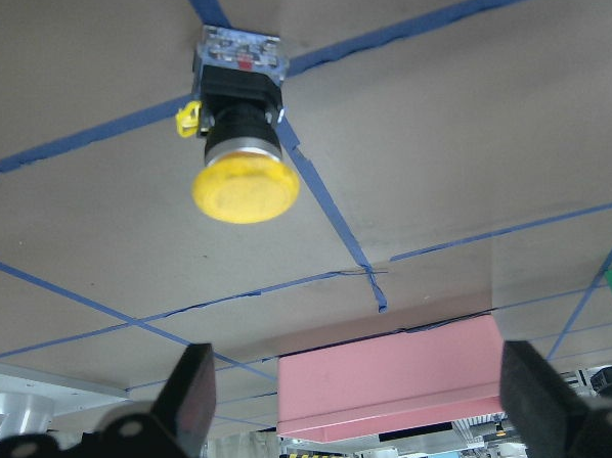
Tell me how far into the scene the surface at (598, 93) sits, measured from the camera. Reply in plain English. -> 0.257 m or so.
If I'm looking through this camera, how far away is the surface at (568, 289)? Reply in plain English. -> Roughly 0.564 m from the viewpoint.
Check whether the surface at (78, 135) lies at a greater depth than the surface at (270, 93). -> yes
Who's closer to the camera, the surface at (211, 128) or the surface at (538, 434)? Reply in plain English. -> I'd say the surface at (538, 434).
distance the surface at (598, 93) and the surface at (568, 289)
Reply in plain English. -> Best guess: 0.374 m.
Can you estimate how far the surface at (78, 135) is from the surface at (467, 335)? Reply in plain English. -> They're about 0.515 m apart.
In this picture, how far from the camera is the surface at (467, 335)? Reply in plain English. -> Somewhere near 0.603 m.
